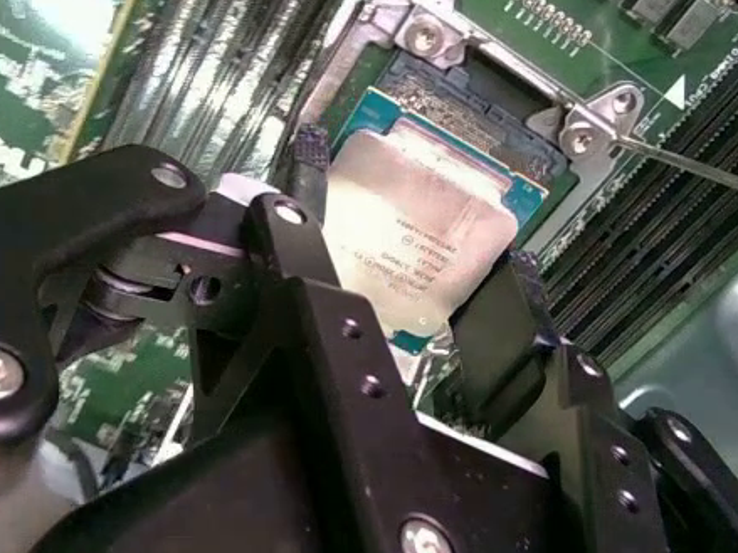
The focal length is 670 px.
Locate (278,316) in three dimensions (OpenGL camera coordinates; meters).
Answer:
(-0.012, -0.005, -0.090)

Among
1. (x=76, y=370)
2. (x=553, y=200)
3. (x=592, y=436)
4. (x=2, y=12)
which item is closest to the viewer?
(x=592, y=436)

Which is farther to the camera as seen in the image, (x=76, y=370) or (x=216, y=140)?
(x=76, y=370)

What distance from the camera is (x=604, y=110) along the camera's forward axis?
16.5 centimetres

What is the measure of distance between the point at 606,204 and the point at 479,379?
0.233 feet

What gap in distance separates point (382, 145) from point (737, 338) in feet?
0.390

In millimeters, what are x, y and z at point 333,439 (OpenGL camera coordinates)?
(-4, -17, -69)

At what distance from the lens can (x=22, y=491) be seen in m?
0.062

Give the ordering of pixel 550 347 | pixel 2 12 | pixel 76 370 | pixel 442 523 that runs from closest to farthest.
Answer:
1. pixel 442 523
2. pixel 550 347
3. pixel 2 12
4. pixel 76 370

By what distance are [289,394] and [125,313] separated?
3.4 centimetres

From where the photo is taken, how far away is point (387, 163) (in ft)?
0.449

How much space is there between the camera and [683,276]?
190 millimetres

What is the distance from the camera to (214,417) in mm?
97

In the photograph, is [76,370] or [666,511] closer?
[666,511]

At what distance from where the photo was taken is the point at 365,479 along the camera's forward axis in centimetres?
6.5

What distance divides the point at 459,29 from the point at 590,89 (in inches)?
1.48

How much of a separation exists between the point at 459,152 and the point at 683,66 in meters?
0.064

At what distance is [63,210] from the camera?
0.085 metres

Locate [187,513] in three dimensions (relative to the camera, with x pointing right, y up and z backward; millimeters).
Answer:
(-16, -22, -60)

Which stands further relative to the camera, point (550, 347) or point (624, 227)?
point (624, 227)

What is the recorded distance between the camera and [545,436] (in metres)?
0.103

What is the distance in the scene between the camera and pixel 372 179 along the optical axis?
5.46 inches
